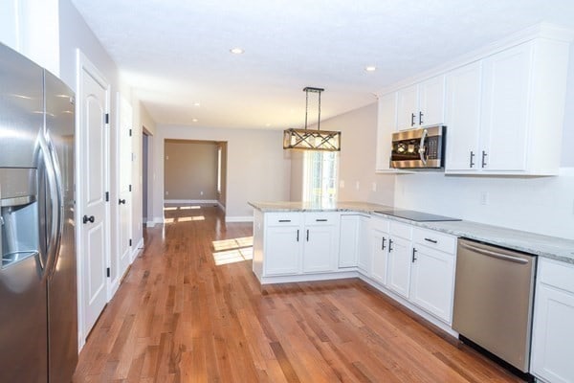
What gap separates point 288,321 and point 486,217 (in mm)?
2032

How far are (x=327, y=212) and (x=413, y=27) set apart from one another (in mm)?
2218

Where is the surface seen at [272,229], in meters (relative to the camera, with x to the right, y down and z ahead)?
(-0.17, 0.43, 3.93)

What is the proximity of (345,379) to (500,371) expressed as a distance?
1.10 metres

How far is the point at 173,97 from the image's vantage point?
5000 mm

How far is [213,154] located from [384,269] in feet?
32.4

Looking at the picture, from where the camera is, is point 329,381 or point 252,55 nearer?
point 329,381

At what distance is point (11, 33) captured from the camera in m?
1.76

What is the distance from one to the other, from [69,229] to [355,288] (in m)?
3.05

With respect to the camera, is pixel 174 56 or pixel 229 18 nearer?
pixel 229 18

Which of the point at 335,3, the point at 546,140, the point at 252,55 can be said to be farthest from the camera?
the point at 252,55

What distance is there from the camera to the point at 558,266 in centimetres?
204

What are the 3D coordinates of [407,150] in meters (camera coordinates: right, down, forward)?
(1.27, -0.43, 3.65)

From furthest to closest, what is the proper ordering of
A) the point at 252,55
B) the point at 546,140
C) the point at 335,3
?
the point at 252,55
the point at 546,140
the point at 335,3

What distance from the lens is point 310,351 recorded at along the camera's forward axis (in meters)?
2.56

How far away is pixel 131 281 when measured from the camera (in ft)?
13.0

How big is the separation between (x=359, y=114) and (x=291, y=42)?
2926 mm

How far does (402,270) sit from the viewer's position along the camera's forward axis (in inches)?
135

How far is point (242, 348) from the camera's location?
8.52 ft

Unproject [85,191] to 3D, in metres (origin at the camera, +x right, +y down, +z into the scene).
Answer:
(-1.51, 0.00, 2.58)

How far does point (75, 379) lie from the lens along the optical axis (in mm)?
2133

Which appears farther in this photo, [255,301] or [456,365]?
[255,301]

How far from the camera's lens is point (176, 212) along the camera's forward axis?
10.2 metres
